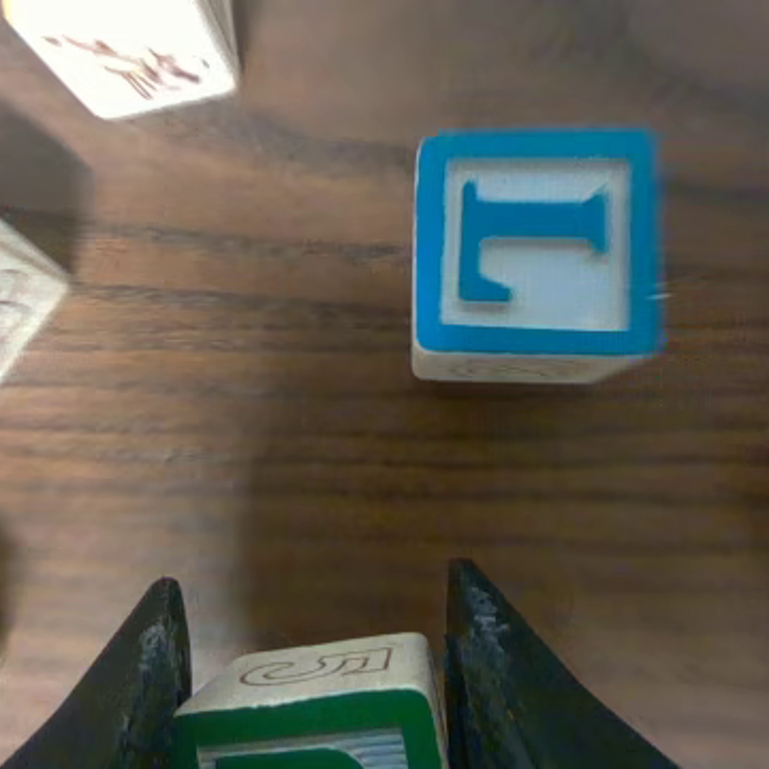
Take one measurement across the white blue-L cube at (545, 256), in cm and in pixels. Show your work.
Physical size ≈ 3.0 cm
Opposite edges: (415, 256), (658, 256)
Size in the image = 658 - 415 = 243 px
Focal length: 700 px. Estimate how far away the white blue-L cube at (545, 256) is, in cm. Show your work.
Distance from the camera = focal length * physical size / size in the image = 700 * 3.0 / 243 = 8.6 cm
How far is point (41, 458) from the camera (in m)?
0.129
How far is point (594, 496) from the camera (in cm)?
11.3
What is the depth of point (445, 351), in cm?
9.0
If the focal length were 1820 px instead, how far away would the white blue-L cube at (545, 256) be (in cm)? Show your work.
Distance from the camera = focal length * physical size / size in the image = 1820 * 3.0 / 243 = 22.5 cm
